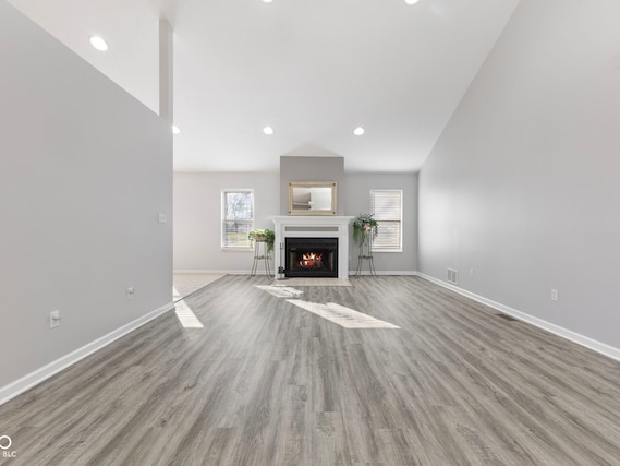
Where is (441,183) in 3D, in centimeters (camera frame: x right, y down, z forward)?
(256, -95, 611)

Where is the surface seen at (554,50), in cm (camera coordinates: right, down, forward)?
(253, -188, 324)

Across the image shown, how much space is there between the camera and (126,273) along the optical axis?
3217 mm

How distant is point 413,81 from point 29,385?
562cm

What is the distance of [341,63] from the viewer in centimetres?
469

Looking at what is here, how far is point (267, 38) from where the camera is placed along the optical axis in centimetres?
424

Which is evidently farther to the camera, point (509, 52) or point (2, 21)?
point (509, 52)

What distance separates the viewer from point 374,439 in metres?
1.55

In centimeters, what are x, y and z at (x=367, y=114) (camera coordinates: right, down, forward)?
(104, -215, 570)

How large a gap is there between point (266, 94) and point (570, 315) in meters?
5.01

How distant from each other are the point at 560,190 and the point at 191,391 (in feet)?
12.4

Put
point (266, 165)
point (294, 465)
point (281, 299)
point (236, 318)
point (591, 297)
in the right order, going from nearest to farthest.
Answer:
point (294, 465) < point (591, 297) < point (236, 318) < point (281, 299) < point (266, 165)

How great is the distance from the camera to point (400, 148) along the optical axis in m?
6.66

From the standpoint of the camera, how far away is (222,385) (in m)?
2.11

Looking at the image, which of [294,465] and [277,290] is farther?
[277,290]

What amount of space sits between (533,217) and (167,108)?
456 cm

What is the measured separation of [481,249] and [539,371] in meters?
2.57

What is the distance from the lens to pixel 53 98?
2.29 m

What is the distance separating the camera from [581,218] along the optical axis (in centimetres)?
293

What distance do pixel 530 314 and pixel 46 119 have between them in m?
4.87

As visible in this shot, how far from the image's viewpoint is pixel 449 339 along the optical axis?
9.88ft

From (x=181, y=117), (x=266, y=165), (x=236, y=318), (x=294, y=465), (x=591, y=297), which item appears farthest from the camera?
(x=266, y=165)
